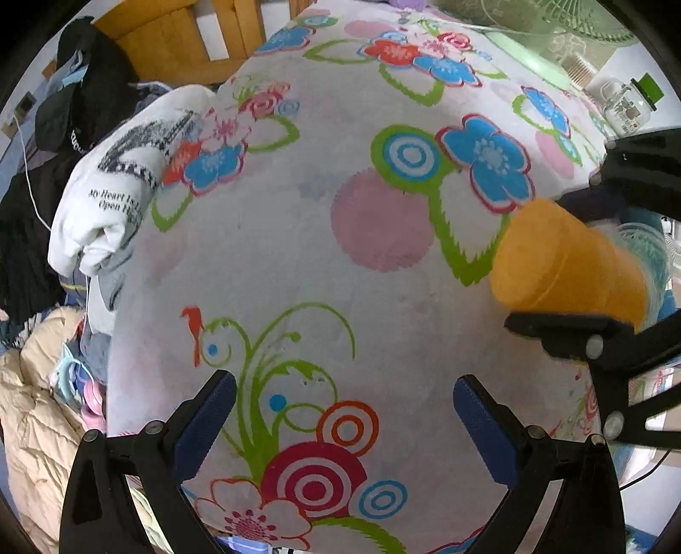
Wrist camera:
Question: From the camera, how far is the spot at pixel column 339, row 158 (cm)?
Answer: 13.9 cm or so.

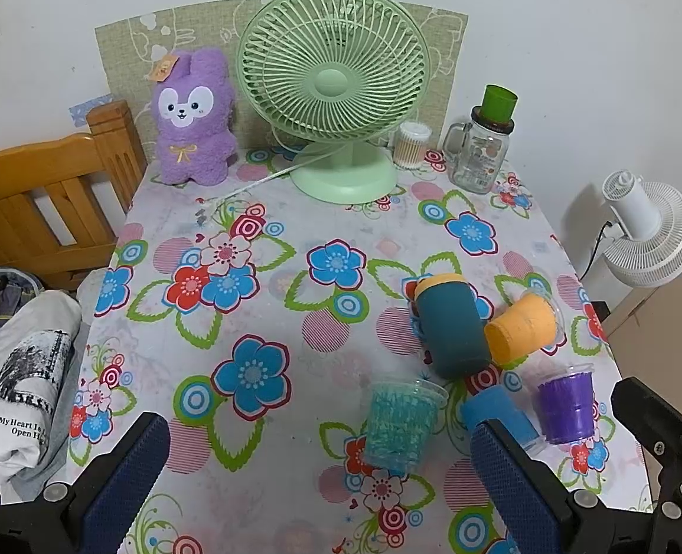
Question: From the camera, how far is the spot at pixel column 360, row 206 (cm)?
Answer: 54.7 cm or so.

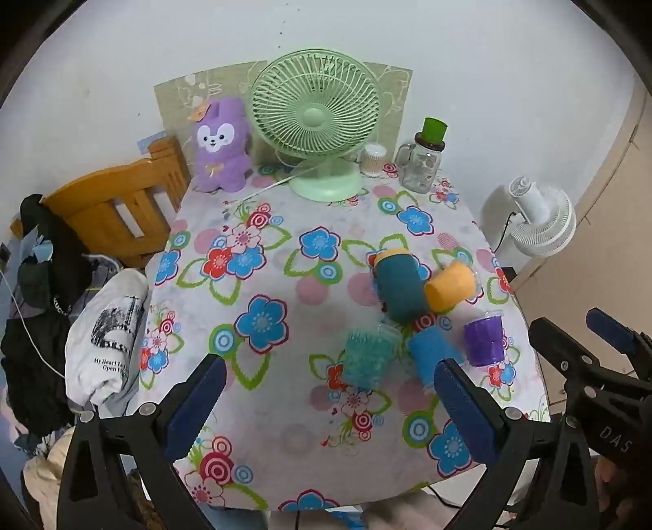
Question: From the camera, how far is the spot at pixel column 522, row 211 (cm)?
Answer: 61.9 cm or so.

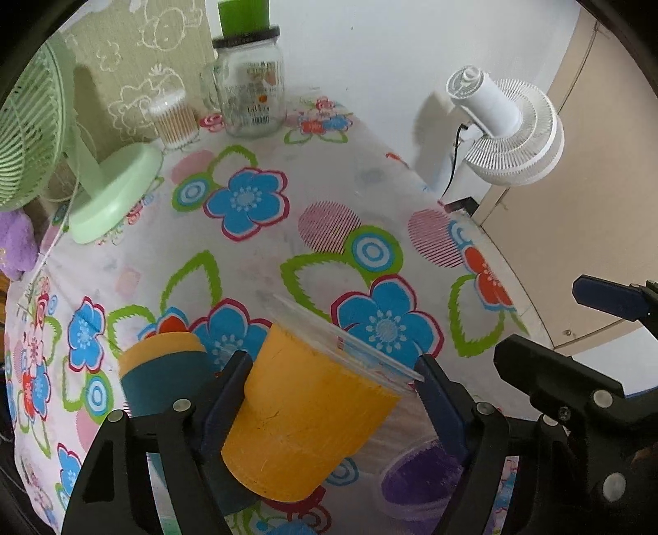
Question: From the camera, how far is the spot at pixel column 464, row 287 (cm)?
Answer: 19.7 cm or so.

